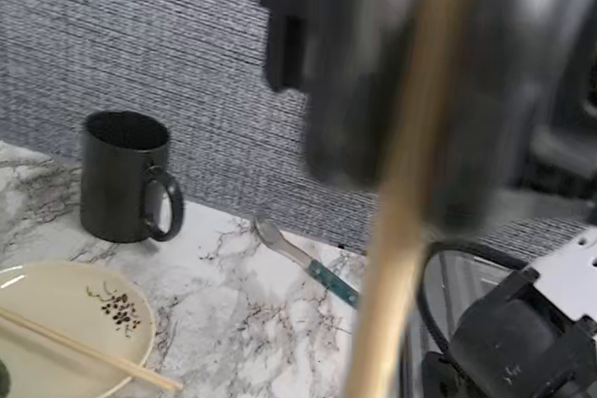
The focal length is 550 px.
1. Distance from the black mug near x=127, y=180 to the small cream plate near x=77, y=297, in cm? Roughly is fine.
11 cm
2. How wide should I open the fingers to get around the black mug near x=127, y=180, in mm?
84 mm
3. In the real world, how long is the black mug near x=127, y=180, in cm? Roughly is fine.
12 cm
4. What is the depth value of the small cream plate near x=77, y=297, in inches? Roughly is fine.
18 in
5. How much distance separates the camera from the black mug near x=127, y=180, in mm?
497 mm
